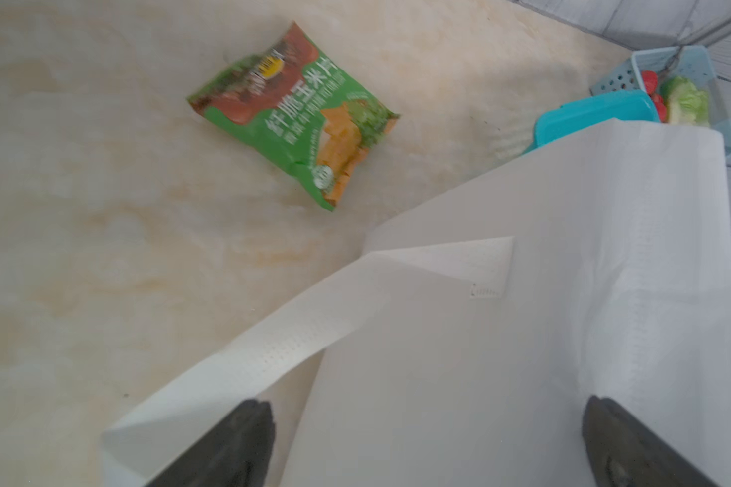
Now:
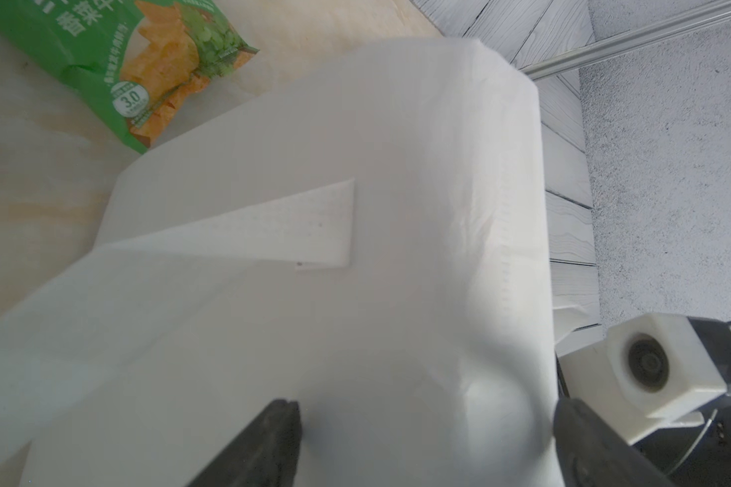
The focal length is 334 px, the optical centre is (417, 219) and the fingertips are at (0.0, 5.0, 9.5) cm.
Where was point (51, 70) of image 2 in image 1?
[284, 169]
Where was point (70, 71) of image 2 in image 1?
[292, 166]
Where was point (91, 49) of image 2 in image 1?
[301, 150]
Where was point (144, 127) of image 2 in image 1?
[331, 193]
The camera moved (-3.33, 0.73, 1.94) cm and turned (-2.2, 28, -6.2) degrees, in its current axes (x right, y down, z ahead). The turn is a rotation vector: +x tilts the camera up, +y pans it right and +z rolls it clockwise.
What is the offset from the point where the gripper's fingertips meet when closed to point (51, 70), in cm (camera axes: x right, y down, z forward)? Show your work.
Same point in image 1: (284, 169)
Lens distortion: small, but non-square pixels can throw off triangulation
Depth ≈ 18.9 cm
Right of the camera ≈ -20.7 cm
Down from the camera ≈ -7.9 cm
From the fingertips = (right, down, depth) - fingertips = (-20.7, -7.9, 18.9) - (0.0, 5.0, 9.5) = (-20.7, -12.9, 9.4) cm
Would the fingertips close on that exact spot? no
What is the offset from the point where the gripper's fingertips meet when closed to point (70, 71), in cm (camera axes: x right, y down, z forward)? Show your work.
Same point in image 1: (292, 166)
Lens distortion: small, but non-square pixels can throw off triangulation
Depth ≈ 19.1 cm
Right of the camera ≈ -19.9 cm
Down from the camera ≈ -8.0 cm
From the fingertips = (right, down, depth) - fingertips = (-19.9, -8.0, 19.1) - (0.0, 5.0, 9.5) = (-19.9, -13.0, 9.6) cm
Would the fingertips close on that exact spot? no
